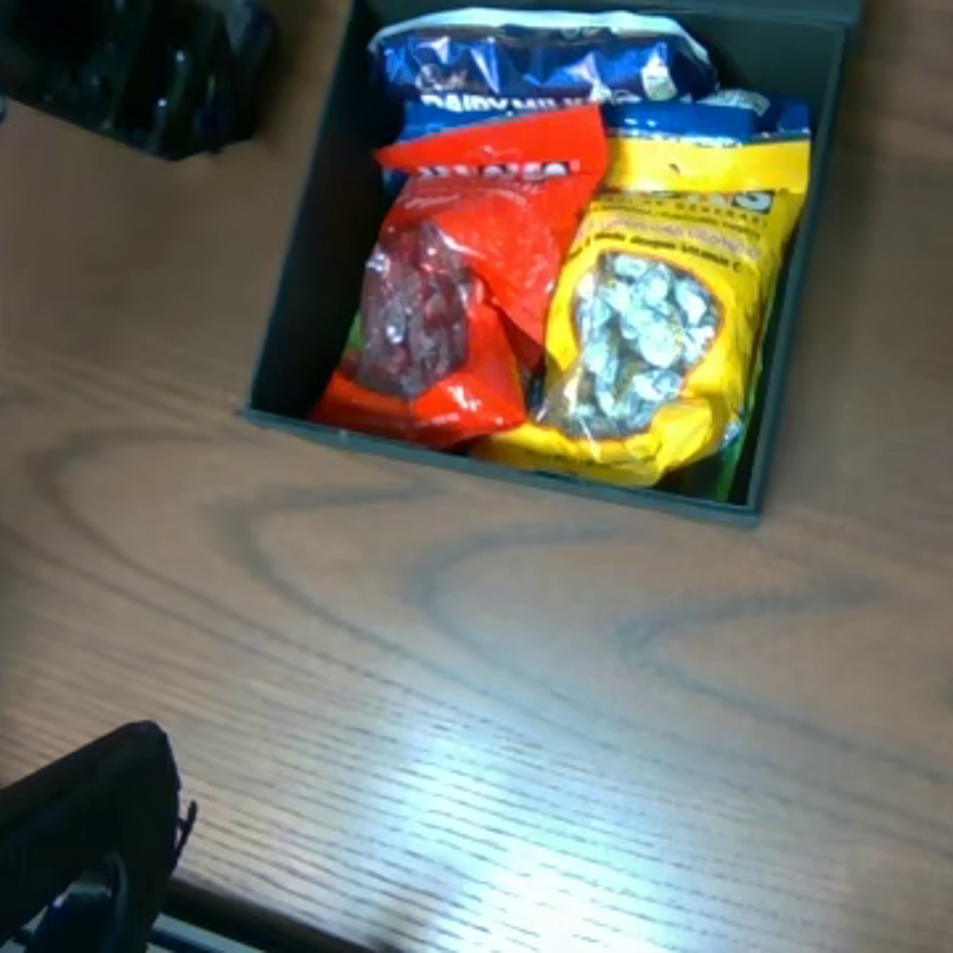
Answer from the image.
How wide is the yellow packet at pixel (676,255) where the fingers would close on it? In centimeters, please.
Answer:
I'd put it at 8.2 cm.
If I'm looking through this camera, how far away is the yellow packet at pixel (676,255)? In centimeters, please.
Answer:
Roughly 32.0 cm from the viewpoint.
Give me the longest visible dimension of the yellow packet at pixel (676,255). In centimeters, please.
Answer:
Maybe 14.1 cm.
